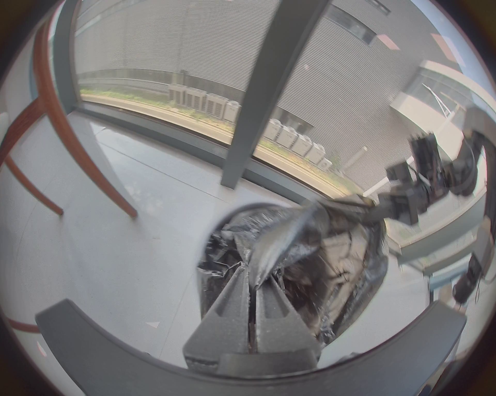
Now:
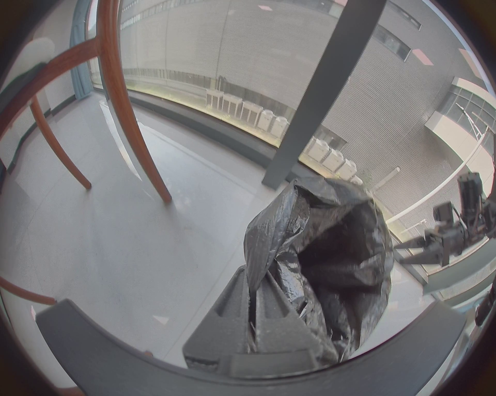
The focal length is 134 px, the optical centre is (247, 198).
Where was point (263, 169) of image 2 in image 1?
[220, 169]
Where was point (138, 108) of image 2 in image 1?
[96, 121]
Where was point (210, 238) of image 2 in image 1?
[177, 243]
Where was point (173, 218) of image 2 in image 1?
[142, 230]
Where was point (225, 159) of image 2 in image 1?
[183, 164]
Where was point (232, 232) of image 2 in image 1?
[197, 234]
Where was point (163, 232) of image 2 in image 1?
[135, 245]
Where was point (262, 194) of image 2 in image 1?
[221, 195]
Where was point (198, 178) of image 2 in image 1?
[159, 188]
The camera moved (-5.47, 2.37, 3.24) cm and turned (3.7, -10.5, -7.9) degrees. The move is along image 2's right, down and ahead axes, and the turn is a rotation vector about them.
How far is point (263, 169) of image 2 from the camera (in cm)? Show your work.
Match in image 1: (220, 169)
Lens distortion: small
Without the rotation = (220, 169) rotated by (-3.7, 10.5, 7.9) degrees = (249, 177)
Parallax in x = 249 - 263 = -14 px
Pixels from centre = 249 - 247 = 2 px
Depth = (focal length * move right - pixels from centre * move ahead) / parallax = (134 * (-5.47) - 2 * 3.24) / (-14) = (-732.98 - 6.48) / (-14) = -739.46 / (-14) = 52.8 cm
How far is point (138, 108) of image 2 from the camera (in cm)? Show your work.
Match in image 1: (96, 121)
Lens distortion: too large to triangulate
Depth by eye: about 58.9 cm
